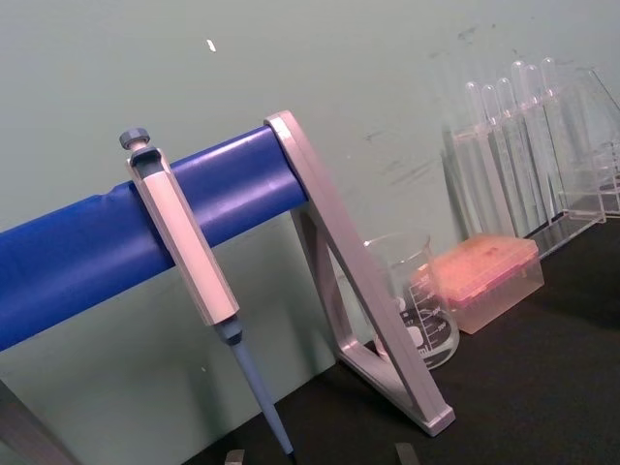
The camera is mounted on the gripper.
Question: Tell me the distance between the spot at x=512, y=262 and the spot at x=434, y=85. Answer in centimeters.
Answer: 25.4 cm

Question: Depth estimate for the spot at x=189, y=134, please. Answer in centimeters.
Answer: 39.9 cm

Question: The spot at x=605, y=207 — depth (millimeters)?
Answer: 533 mm

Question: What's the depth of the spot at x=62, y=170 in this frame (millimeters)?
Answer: 359 mm

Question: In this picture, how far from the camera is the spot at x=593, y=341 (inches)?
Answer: 13.6 in

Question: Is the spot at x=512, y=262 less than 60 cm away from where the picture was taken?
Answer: yes

